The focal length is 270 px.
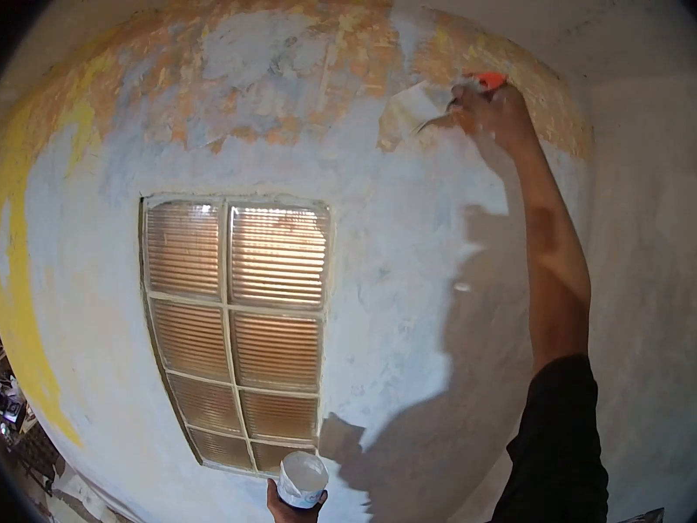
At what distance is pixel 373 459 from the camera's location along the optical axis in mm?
545

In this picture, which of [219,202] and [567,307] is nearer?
[567,307]

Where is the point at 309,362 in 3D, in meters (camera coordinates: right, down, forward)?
(-0.077, 0.195, 0.494)

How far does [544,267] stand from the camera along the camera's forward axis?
0.234 metres

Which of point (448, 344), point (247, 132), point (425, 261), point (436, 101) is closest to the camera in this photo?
point (436, 101)

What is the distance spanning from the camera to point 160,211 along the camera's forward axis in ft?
1.297

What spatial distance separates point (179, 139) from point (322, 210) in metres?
0.288

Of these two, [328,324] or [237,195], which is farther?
[328,324]

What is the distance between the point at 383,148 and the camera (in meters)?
0.395

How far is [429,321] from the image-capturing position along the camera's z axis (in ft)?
1.538

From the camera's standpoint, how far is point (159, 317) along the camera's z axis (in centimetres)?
44.8

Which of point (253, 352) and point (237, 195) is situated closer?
point (237, 195)

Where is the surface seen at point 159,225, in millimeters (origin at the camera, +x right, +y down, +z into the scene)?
(-351, -67, 401)

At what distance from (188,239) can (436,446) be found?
75.6 cm

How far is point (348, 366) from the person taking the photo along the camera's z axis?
0.477 metres

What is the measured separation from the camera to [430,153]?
0.405 metres

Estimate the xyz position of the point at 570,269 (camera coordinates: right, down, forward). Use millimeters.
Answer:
(232, 8, 210)

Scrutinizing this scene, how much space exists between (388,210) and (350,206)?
61mm

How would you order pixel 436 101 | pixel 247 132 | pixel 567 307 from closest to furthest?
pixel 567 307 → pixel 436 101 → pixel 247 132

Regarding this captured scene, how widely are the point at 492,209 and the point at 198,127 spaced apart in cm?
53.6

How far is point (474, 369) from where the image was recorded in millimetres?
513

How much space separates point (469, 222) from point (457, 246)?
48mm

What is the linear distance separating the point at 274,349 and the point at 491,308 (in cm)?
43.7
